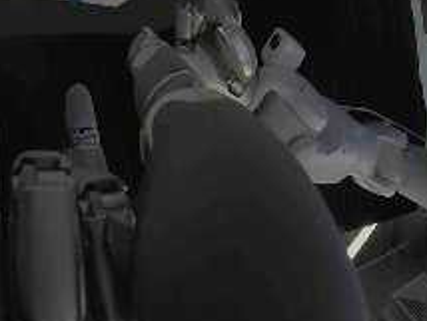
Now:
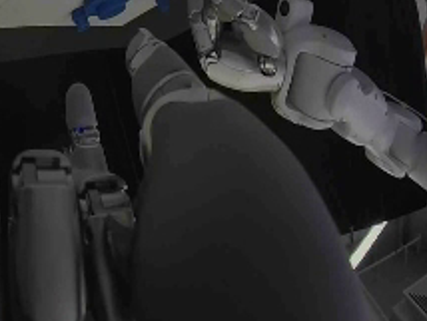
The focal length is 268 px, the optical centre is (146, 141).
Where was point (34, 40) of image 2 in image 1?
[26, 14]
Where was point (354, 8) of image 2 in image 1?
[349, 9]
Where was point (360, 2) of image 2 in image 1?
[355, 3]
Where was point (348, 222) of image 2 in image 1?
[338, 222]
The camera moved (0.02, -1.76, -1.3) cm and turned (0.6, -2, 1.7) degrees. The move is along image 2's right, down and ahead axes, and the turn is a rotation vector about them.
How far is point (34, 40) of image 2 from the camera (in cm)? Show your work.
In image 1: (26, 14)
Lens distortion: too large to triangulate
Estimated depth ≈ 35.9 cm
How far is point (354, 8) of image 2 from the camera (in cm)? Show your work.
In image 1: (349, 9)
Lens distortion: too large to triangulate
Estimated depth ≈ 94.3 cm
